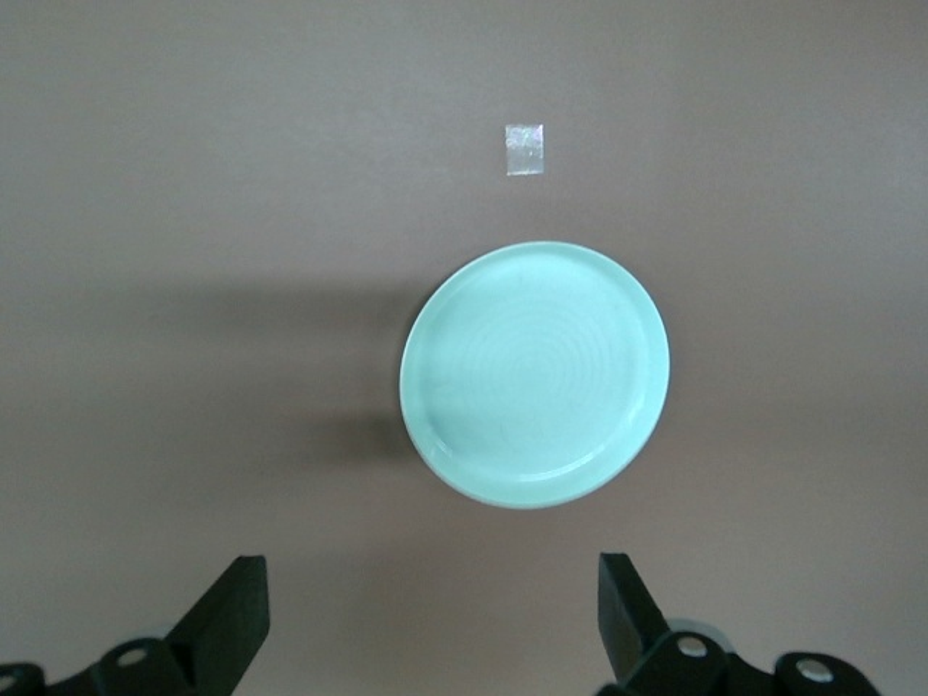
the green plate seen at (535, 374) distance along gripper axis (inches): 8.9
the green plate seen at (535, 374) left or right of hand: right
Wrist camera up/down from the gripper axis toward the green plate seen at (535, 374): up
